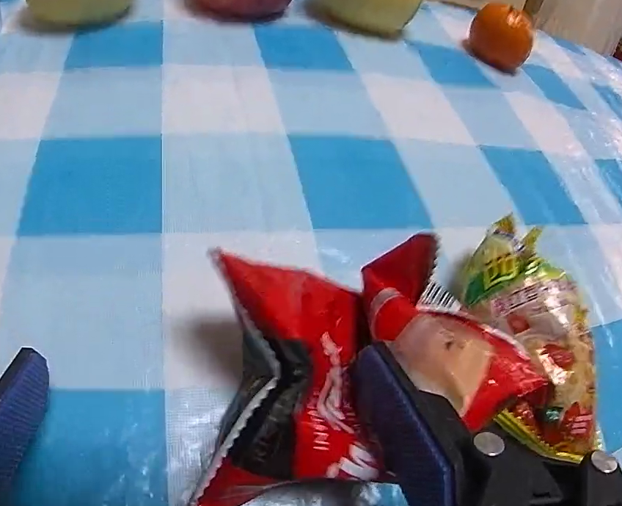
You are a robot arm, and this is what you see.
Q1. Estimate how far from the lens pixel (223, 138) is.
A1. 190mm

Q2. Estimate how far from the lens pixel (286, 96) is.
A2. 219mm

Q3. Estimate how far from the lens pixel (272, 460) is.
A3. 93mm

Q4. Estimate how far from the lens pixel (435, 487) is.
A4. 75mm

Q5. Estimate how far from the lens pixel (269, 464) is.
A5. 93mm

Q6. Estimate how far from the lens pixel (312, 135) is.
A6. 204mm

